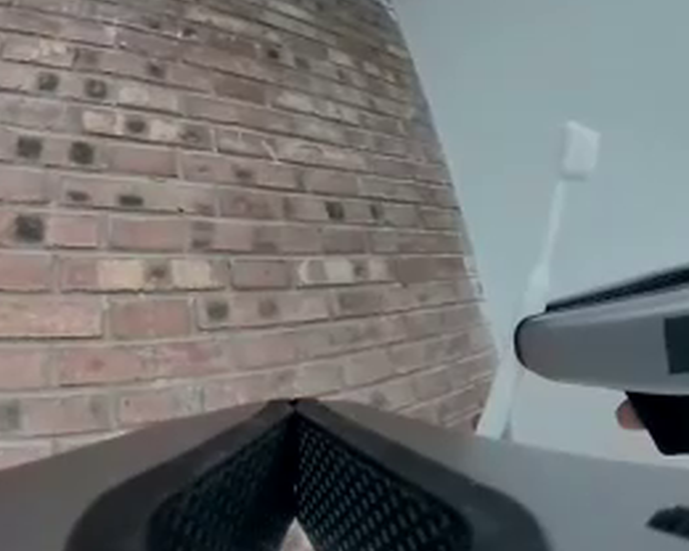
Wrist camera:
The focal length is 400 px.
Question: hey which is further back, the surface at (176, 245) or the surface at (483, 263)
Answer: surface at (483, 263)

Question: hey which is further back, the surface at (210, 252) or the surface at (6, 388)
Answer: surface at (210, 252)

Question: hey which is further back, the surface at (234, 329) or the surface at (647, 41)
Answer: surface at (647, 41)

